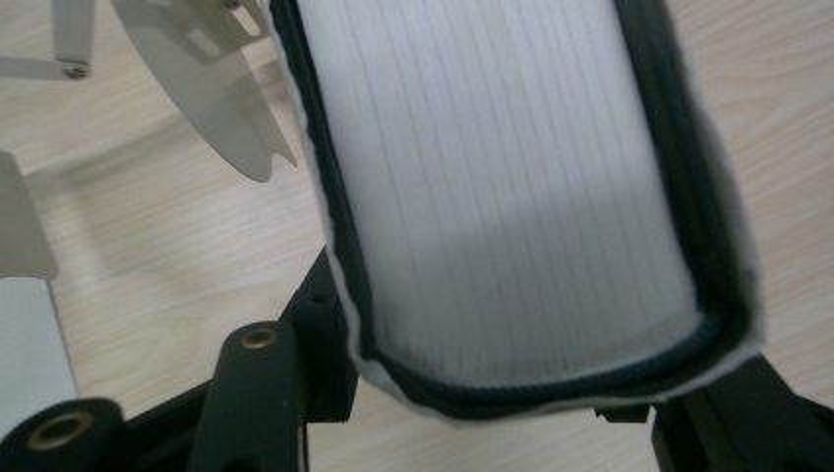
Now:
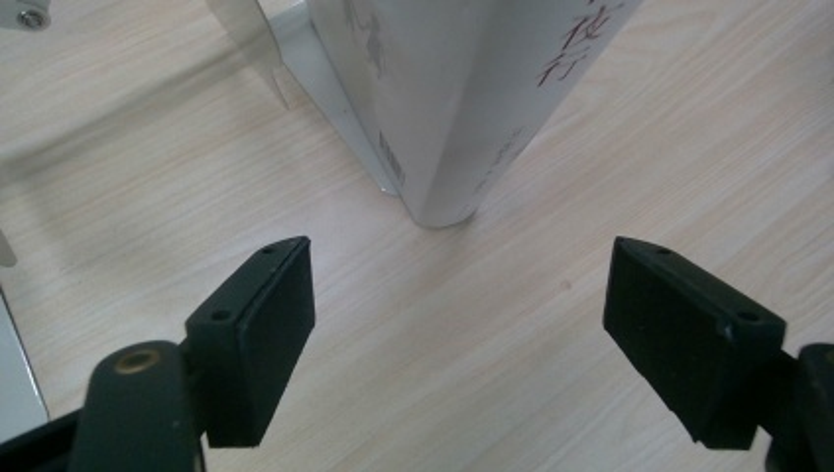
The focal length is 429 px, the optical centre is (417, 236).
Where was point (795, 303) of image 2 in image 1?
hidden
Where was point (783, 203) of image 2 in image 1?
[787, 323]
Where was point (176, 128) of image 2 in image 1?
[202, 159]
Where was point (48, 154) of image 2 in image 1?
[93, 168]
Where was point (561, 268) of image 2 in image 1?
hidden
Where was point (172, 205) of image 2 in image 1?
[191, 232]
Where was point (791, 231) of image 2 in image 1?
[786, 353]
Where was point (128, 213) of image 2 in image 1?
[154, 234]
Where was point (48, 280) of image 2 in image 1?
[85, 283]
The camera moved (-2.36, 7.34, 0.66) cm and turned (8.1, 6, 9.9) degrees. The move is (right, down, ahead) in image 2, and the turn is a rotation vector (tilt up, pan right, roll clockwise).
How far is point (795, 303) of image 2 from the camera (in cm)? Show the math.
Same point in image 1: hidden, so can't triangulate
Estimated depth ≈ 25.0 cm
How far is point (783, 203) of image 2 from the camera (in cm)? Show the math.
Same point in image 1: (787, 323)
Lens distortion: small
Without the rotation = (787, 323) rotated by (-8.1, -6, -9.9) degrees = (737, 319)
Shift in y = 319 − 203 = 116 px
Pixels from centre = 319 − 236 = 83 px
Depth = (focal length × move down − pixels from centre × move ahead) / shift = (429 × 7.34 − 83 × 0.66) / 116 = (3148.86 − 54.78) / 116 = 3094.08 / 116 = 26.7 cm
